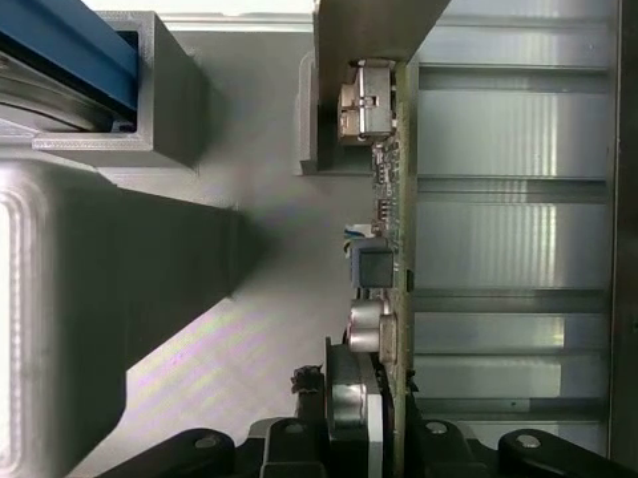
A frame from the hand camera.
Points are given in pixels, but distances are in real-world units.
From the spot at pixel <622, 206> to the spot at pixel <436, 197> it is six centimetres.
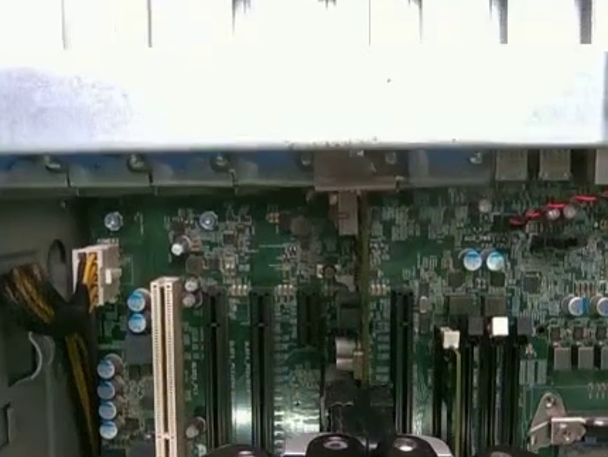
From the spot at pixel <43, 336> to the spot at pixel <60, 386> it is four centimetres.
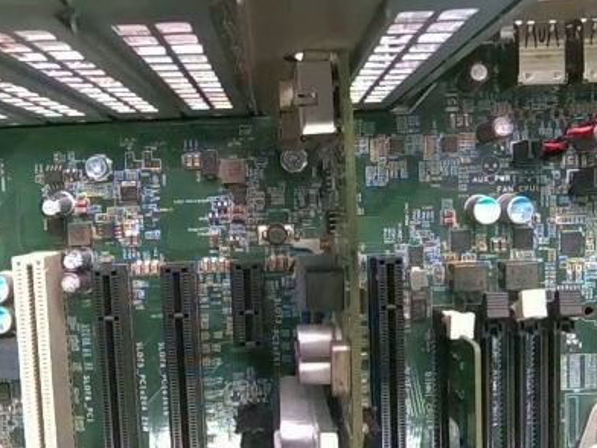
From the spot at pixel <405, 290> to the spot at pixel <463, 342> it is three centimetres.
